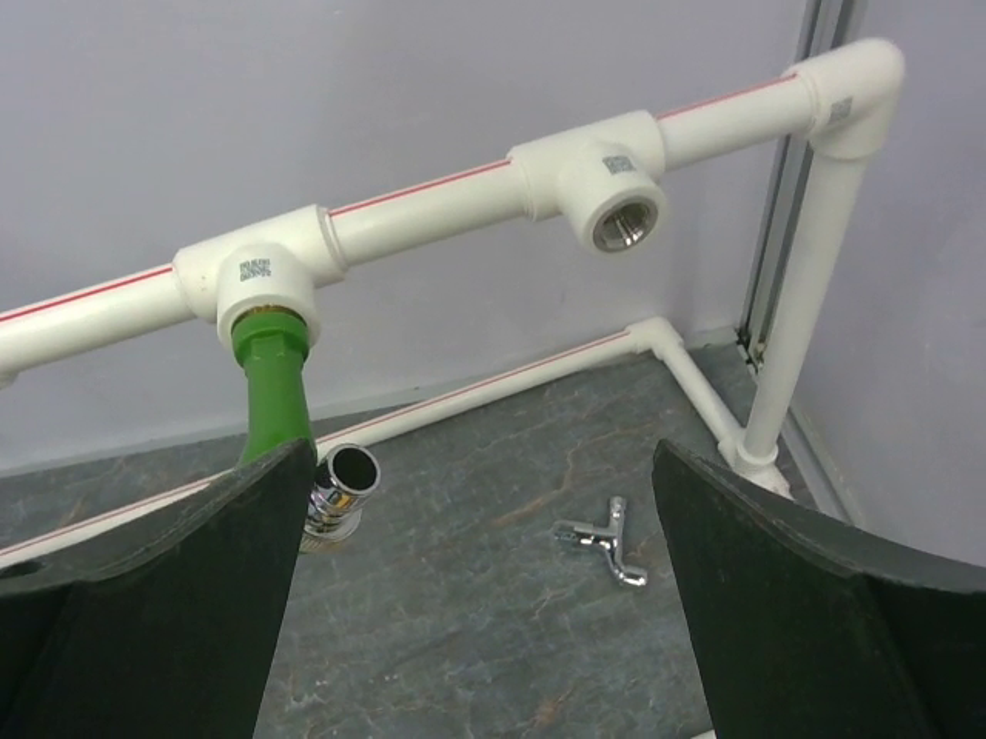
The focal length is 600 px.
Is it false that the green faucet seen at (275, 391) sits left of the photo's centre? no
If rows were numbered upward starting from the bottom edge, which of the tiny silvery faucet seen at (610, 542) or the green faucet seen at (275, 391) would be in a higher-numbered row? the green faucet
Were the wrist camera rolled upside down about its lens axis, would the tiny silvery faucet seen at (610, 542) show up to the left or right of the green faucet seen at (275, 391)? left
If they were exactly equal in size, which would fill more of the frame: the tiny silvery faucet seen at (610, 542) or the green faucet seen at (275, 391)? the green faucet
